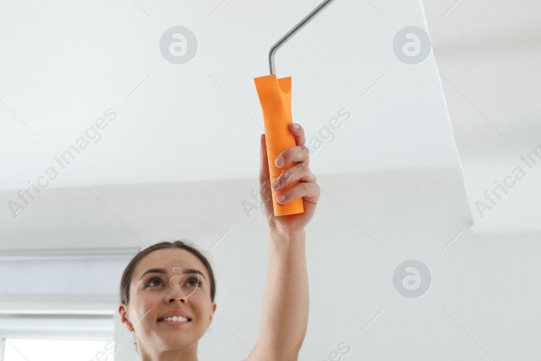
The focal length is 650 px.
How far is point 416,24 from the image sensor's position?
52.5 inches

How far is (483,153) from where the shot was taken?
4.11 feet

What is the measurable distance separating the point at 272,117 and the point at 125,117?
1.21m

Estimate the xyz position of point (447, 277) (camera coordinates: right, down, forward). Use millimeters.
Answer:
(586, 319, 2146)

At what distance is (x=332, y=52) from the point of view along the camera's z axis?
1.46 metres

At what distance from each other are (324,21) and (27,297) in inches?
67.9

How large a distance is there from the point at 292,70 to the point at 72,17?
1.65 ft

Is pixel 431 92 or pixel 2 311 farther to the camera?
pixel 2 311

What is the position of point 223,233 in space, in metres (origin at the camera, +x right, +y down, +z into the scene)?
(-0.17, 0.19, 2.39)

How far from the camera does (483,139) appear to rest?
3.88 ft

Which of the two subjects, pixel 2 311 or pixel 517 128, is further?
pixel 2 311

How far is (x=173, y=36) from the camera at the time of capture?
1397mm

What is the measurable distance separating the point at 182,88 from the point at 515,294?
1.25m

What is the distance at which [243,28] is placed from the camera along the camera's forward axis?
1.35m

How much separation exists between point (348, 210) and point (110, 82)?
1002 millimetres

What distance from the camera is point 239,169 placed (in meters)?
2.32

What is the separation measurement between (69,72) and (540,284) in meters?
1.55

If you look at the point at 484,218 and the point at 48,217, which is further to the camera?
the point at 48,217

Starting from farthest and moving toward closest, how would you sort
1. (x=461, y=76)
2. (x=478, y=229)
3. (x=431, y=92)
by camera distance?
(x=478, y=229) → (x=431, y=92) → (x=461, y=76)

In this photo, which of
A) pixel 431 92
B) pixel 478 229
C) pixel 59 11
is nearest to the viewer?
pixel 59 11

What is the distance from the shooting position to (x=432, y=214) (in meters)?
2.22

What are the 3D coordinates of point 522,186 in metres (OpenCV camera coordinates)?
(0.58, 0.01, 1.49)

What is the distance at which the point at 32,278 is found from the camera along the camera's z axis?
2.50m
